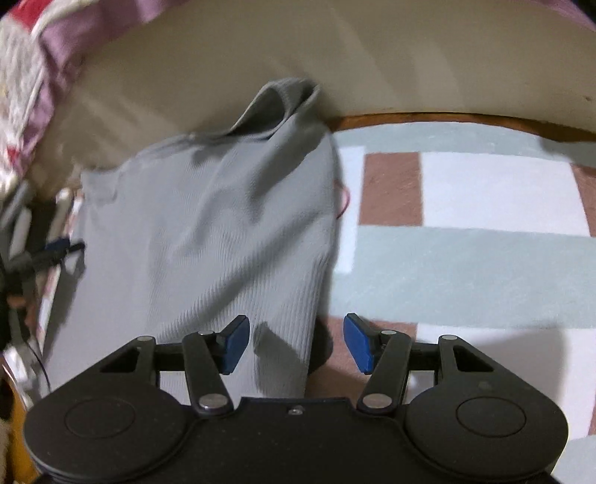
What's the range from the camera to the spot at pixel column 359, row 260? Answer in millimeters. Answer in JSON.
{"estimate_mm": 158}
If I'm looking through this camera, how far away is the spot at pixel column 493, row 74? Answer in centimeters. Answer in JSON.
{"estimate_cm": 12.7}
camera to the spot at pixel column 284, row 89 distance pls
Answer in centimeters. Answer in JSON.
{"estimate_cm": 18.7}
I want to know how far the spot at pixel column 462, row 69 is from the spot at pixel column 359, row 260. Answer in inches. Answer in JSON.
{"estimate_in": 6.4}
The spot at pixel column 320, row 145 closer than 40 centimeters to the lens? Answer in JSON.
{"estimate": true}
